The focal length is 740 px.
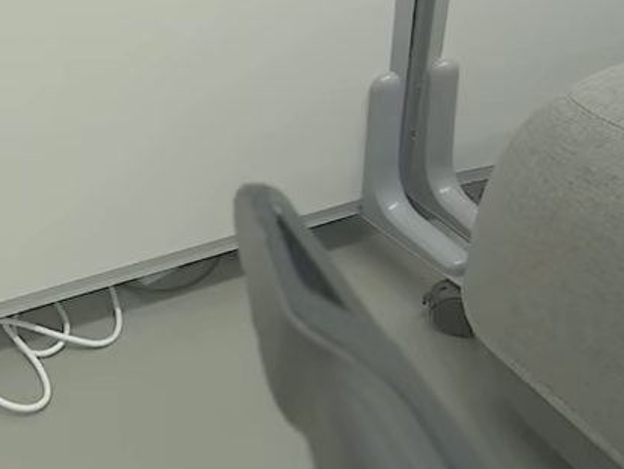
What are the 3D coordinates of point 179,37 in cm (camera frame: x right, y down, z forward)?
(-12.7, -19.5, 70.9)

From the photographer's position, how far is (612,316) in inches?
22.40

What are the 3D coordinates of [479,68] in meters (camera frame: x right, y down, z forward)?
(0.197, -0.202, 0.948)

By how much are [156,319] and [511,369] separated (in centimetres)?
38.1

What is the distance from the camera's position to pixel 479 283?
2.262 feet

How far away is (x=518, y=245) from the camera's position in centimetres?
63.7

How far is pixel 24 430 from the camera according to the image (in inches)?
28.34

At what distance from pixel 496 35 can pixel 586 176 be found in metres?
0.41

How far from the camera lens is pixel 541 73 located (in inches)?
39.57

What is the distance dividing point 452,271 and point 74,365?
0.43 m

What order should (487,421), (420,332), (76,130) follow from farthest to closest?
(420,332) > (487,421) > (76,130)

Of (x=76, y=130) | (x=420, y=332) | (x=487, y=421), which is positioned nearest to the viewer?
(x=76, y=130)

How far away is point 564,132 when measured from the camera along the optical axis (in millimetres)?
603

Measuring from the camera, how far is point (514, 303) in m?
0.65

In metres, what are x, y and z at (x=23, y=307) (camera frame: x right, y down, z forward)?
(-0.310, 0.084, 0.773)

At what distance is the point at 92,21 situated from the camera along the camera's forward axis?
652 mm

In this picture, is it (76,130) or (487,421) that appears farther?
(487,421)

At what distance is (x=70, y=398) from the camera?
75.8 cm

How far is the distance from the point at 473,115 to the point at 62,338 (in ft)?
1.88

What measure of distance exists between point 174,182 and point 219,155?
0.06 meters

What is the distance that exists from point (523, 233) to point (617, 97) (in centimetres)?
12.0
